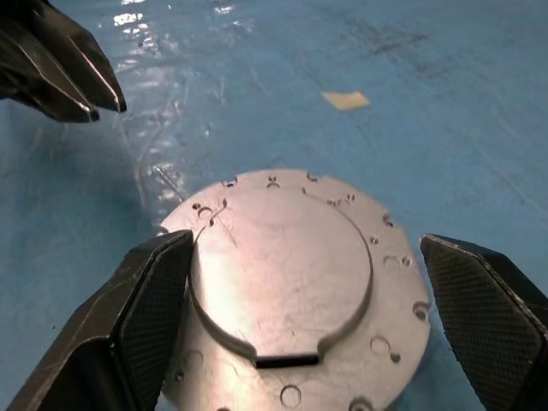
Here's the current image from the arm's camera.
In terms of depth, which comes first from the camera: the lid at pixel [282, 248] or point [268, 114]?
the lid at pixel [282, 248]
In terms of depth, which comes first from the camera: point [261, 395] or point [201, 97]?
point [261, 395]
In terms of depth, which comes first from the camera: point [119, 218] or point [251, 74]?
point [119, 218]
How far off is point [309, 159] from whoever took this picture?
0.20m
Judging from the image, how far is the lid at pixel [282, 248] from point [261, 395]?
0.04m
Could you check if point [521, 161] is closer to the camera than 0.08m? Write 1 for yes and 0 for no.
0
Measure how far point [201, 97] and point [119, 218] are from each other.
0.12m
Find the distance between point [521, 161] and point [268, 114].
0.15m
